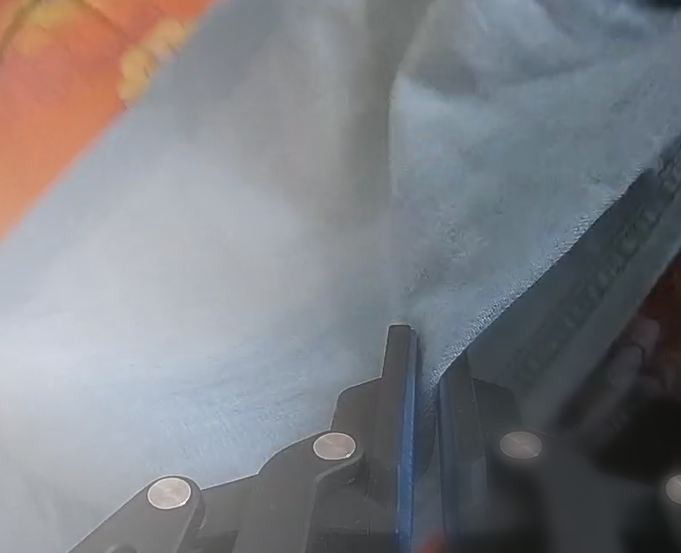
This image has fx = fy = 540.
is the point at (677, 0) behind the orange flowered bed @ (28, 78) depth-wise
No.
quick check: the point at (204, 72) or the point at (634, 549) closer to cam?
The point at (634, 549).
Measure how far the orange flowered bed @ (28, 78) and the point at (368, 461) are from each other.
38.8 centimetres.
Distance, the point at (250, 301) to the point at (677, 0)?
21.8 centimetres.
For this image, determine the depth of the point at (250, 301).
19.1 centimetres.
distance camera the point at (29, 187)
27.8 centimetres.
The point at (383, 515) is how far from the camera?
7.1 centimetres.
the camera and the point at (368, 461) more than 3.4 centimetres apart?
Yes.
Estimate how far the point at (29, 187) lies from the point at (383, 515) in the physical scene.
29.3 centimetres.
